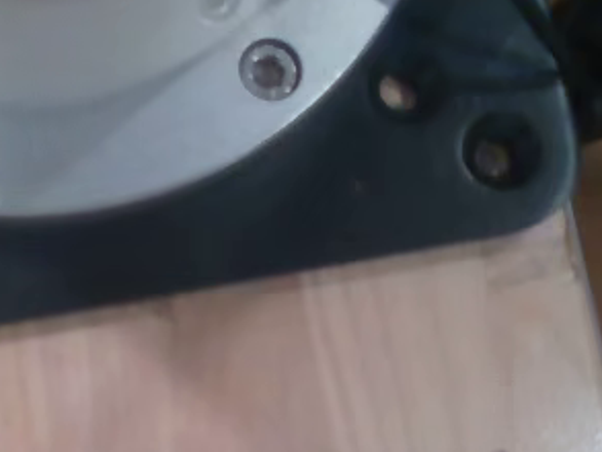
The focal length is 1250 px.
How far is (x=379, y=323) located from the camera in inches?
7.34

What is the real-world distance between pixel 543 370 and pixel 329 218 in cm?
4.0

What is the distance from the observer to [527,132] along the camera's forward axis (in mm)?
191

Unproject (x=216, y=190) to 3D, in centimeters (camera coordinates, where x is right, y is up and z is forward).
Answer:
(-1.1, 0.5, 16.5)

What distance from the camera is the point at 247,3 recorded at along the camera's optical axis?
0.12 m

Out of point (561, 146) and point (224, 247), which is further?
point (561, 146)

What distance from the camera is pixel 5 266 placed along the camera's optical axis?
0.523 feet

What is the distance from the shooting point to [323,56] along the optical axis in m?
0.17

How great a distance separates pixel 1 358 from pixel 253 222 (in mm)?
42

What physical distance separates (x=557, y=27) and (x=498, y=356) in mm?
50

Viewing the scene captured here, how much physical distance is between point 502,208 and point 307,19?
0.06 meters

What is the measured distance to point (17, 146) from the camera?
14.7cm

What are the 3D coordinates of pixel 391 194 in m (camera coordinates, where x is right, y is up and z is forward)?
(0.013, 0.005, 0.185)

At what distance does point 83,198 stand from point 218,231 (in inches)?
0.73

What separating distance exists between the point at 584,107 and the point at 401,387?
5.0 centimetres

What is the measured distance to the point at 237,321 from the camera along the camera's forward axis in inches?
7.21

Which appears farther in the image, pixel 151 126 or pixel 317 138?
pixel 317 138

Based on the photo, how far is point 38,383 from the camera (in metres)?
0.18

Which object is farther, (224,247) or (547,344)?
(547,344)

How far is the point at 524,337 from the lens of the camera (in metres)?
0.19

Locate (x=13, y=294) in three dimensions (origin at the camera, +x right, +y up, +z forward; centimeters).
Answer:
(-3.7, -0.9, 15.8)
